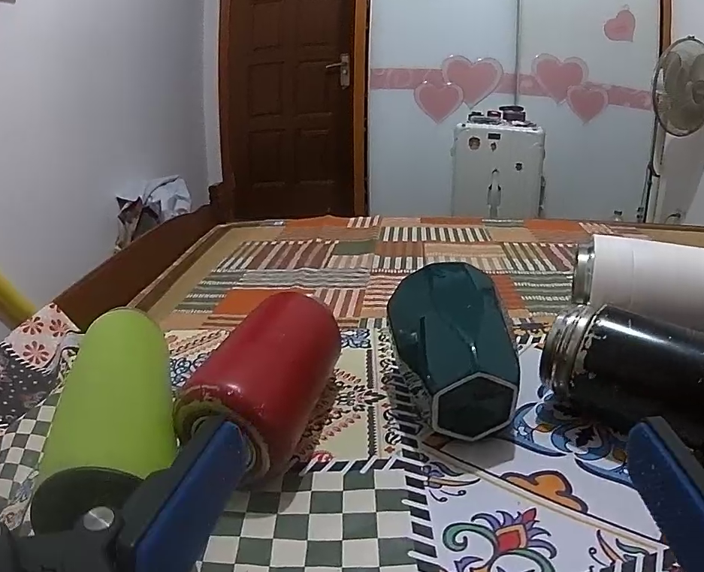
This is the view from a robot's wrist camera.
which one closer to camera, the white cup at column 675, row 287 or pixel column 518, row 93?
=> the white cup at column 675, row 287
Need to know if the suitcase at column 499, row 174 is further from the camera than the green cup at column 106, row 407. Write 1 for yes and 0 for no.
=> 1
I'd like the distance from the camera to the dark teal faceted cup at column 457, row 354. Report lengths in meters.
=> approximately 0.21 m
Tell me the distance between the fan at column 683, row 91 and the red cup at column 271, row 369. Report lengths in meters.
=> approximately 1.89 m
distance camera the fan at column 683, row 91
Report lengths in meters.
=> approximately 1.33 m
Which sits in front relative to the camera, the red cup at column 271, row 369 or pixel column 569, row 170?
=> the red cup at column 271, row 369
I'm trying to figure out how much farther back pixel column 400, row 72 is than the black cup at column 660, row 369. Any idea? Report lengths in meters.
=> approximately 1.78 m
